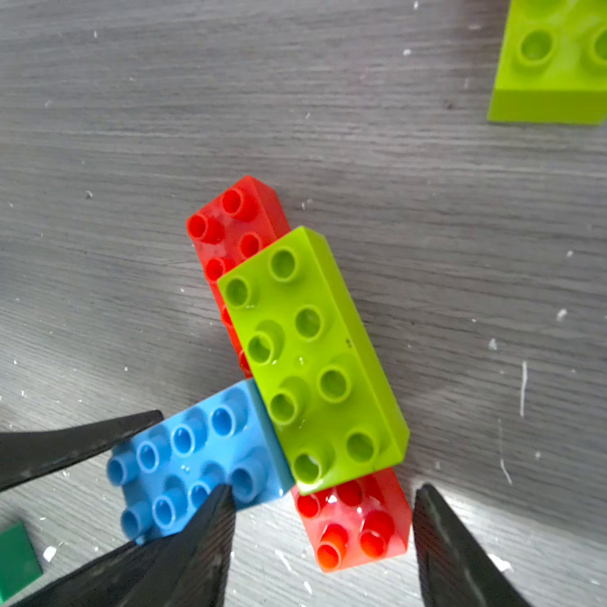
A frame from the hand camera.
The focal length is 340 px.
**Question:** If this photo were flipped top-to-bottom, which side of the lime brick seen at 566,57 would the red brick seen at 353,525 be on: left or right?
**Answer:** Left.

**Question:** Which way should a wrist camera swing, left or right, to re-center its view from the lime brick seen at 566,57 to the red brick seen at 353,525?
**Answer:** Left.

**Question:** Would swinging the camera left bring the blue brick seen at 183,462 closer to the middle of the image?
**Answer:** Yes.

